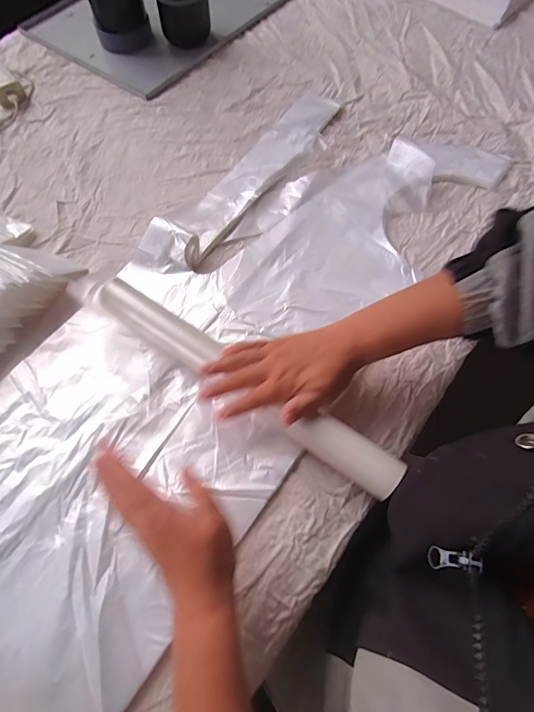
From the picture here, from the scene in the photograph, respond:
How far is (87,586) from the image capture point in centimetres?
32.2

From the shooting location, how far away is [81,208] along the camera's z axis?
548 millimetres

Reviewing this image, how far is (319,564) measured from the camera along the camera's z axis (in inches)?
13.56

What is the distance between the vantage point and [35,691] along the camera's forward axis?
282 millimetres

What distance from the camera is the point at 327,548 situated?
35.0 cm

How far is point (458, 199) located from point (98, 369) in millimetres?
516

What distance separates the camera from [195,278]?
19.04 inches

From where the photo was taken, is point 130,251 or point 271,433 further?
point 130,251

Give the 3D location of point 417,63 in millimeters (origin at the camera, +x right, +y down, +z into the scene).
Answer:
(241, -464, 685)

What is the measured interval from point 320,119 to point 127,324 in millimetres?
419

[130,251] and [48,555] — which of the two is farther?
[130,251]

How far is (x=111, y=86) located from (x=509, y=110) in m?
0.62

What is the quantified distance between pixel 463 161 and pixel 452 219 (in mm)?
92

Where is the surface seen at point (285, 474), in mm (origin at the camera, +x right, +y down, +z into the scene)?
(17, 118, 374)

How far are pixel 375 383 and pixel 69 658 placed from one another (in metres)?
0.38

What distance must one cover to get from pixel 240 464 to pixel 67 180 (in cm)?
48.2

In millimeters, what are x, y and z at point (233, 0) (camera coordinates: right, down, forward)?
(-65, -655, 792)

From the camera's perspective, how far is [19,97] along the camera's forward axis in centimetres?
65.2

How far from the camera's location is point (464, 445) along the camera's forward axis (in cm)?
20.2

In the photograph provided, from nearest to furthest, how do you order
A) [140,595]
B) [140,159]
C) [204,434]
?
1. [140,595]
2. [204,434]
3. [140,159]

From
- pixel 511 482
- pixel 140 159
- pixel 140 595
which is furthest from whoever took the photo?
pixel 140 159

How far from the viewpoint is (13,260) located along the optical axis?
1.454 feet
